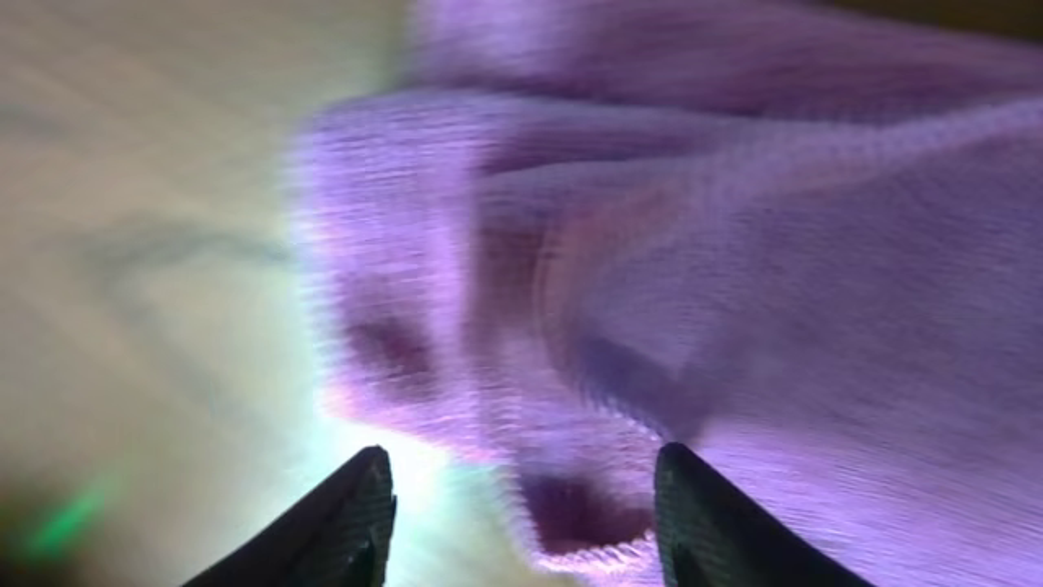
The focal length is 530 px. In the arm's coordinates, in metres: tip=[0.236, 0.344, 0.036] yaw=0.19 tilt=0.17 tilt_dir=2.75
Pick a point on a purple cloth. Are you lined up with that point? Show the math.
Purple cloth: pixel (672, 229)
Where the gripper would land: (537, 388)
Offset right in the image ≈ 0.028 m
Offset up in the image ≈ 0.040 m
Image right, in the arm's axes = (cos(yaw), sin(yaw)) = (cos(0.19), sin(0.19)) = (0.982, 0.189)
Image up, in the arm's axes = (-sin(yaw), cos(yaw)) = (-0.189, 0.982)
Move = offset right × image right + offset up × image up = 0.028 × (0.982, 0.189) + 0.040 × (-0.189, 0.982) = (0.020, 0.045) m
New position = tip + move = (0.236, 0.344) + (0.020, 0.045) = (0.256, 0.389) m
Distance to move = √(0.020² + 0.045²) = 0.049 m
Lined up (within 0.02 m)? 0.049 ≥ 0.02, so no
